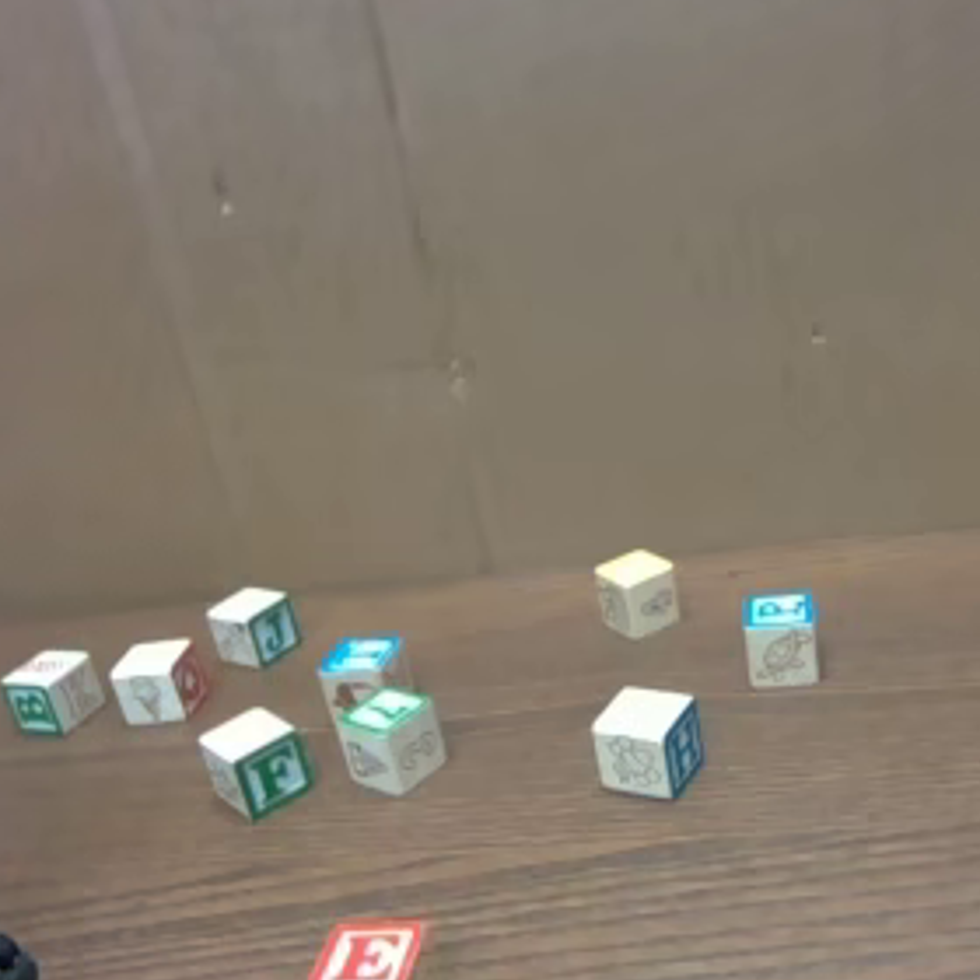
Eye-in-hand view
Calculate the distance from the green-faced cube seen at x=250, y=747 to the top cube seen at x=250, y=621.
Answer:
0.130 metres.
How much is the width of the green-faced cube seen at x=250, y=747?
Answer:
0.039 metres.
How far does the camera sit from the top cube seen at x=250, y=621?
Answer:
0.571 metres.
